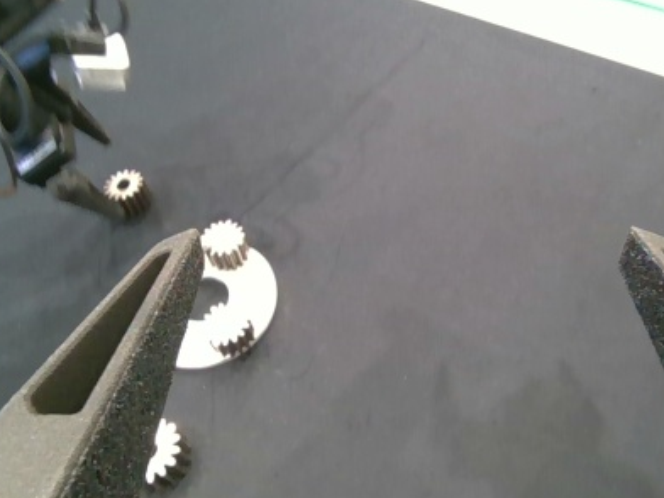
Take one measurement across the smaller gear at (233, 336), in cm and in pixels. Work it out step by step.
Actual size ≈ 4.7 cm
Edges: (205, 317), (250, 347)
Size in pixels = √((250 − 205)² + (347 − 317)²) = 54 px
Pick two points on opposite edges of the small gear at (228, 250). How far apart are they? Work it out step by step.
Actual size ≈ 4.8 cm
Edges: (216, 222), (235, 267)
Size in pixels = √((235 − 216)² + (267 − 222)²) = 49 px
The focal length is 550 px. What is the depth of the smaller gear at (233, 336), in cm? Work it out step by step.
Distance from the camera = focal length × actual size / size in pixels = 550 × 4.7 / 54 = 47.9 cm
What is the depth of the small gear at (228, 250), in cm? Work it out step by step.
Distance from the camera = focal length × actual size / size in pixels = 550 × 4.8 / 49 = 53.9 cm
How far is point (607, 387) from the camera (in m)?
0.463
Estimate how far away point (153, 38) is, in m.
0.780
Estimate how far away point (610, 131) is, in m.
0.626
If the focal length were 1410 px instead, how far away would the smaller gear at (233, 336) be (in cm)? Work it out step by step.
Distance from the camera = focal length × actual size / size in pixels = 1410 × 4.7 / 54 = 122.7 cm
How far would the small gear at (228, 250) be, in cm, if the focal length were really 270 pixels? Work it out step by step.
Distance from the camera = focal length × actual size / size in pixels = 270 × 4.8 / 49 = 26.4 cm
